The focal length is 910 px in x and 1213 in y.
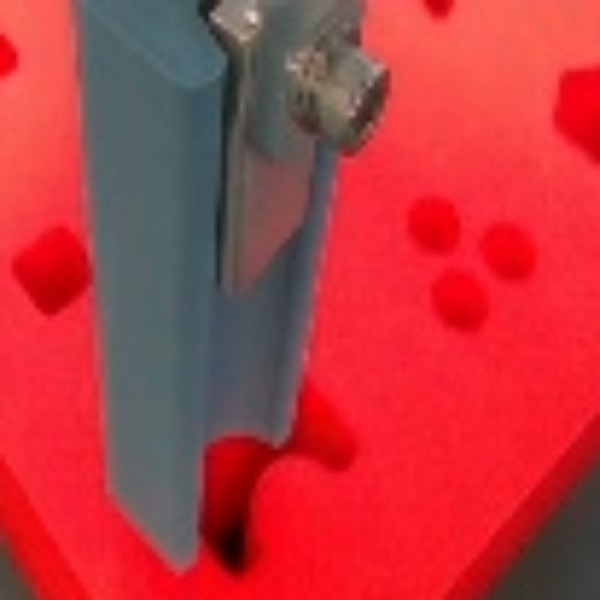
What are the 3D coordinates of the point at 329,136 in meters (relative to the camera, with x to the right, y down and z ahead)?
(0.003, -0.015, 0.118)

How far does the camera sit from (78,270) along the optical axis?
0.248 m

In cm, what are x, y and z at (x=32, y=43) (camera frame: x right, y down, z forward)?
(-8.2, -5.9, 27.3)

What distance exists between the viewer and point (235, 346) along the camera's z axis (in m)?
0.170

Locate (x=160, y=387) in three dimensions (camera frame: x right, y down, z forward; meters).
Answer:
(-0.024, 0.011, 0.153)

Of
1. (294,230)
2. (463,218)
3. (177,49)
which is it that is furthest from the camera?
(463,218)

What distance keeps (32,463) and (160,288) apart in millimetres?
83

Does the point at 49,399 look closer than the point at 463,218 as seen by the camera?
Yes

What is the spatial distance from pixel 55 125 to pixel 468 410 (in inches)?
5.04

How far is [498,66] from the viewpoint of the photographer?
292mm

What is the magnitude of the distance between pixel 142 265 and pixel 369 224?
0.406 feet

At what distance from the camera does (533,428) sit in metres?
0.228

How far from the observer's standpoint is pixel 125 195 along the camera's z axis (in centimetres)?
13.1

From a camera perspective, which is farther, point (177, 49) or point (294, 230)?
point (294, 230)

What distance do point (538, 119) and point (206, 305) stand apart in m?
0.168

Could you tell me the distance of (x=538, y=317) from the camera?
24.5 cm

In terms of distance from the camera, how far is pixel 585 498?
279 mm

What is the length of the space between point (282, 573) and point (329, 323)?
0.055m

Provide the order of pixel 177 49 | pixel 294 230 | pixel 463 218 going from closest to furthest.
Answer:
pixel 177 49 < pixel 294 230 < pixel 463 218

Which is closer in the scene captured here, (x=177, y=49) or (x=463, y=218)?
(x=177, y=49)

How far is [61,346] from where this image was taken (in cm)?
22.0

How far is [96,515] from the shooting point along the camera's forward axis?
200mm
